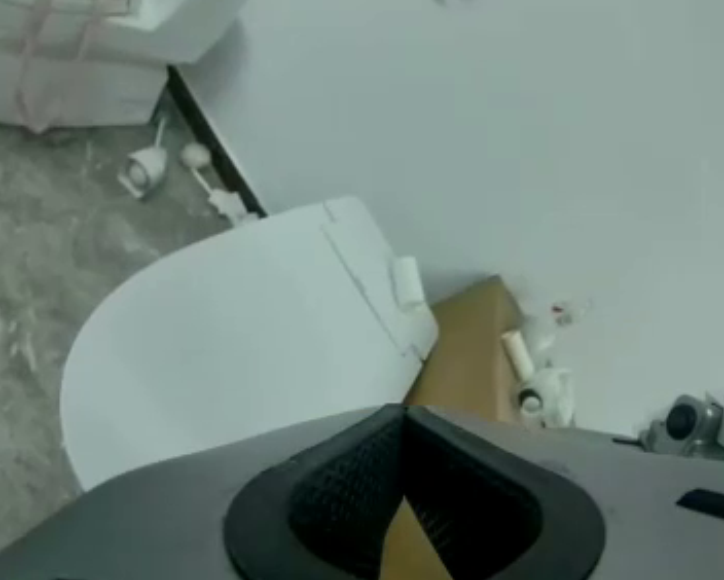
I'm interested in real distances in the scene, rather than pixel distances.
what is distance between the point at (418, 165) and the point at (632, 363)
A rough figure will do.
0.95 m
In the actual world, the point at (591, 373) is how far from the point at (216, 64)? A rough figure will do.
My estimate is 1.68 m.
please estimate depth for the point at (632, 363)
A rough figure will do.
Maybe 0.80 m.
